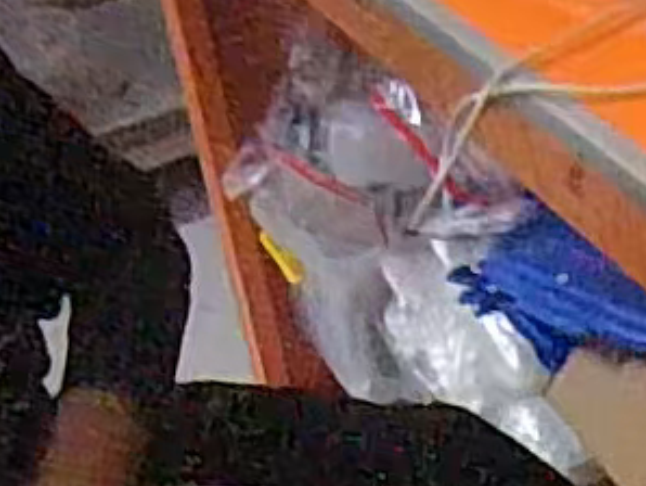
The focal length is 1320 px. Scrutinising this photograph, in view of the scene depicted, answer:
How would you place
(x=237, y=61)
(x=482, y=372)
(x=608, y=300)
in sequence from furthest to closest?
1. (x=237, y=61)
2. (x=482, y=372)
3. (x=608, y=300)

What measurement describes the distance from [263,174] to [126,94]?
0.77 m

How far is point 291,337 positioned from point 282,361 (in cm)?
3.4

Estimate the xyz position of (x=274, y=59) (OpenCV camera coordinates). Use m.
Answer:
(-0.050, -0.190, 1.389)

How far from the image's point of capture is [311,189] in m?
1.42

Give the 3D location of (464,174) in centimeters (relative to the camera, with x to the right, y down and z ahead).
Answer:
(13.6, -6.5, 126.0)

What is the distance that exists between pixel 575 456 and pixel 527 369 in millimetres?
106

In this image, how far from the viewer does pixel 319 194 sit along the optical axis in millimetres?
1421

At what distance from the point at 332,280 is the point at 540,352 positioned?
0.35 meters

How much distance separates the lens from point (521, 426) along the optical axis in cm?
122.6

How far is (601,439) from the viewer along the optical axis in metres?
1.09

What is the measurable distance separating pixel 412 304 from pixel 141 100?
3.208ft

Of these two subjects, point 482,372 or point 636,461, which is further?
point 482,372

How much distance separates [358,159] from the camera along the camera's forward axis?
1.39 m

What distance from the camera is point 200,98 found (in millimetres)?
1448

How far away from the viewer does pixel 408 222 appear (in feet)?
4.36

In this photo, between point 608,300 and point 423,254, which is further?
point 423,254

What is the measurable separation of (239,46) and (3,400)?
71.1cm

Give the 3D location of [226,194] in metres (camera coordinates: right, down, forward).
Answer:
(-0.108, -0.055, 1.517)

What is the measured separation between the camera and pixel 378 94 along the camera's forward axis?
1326mm

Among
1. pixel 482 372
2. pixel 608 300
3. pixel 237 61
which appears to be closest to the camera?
pixel 608 300

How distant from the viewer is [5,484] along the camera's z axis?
0.76 metres
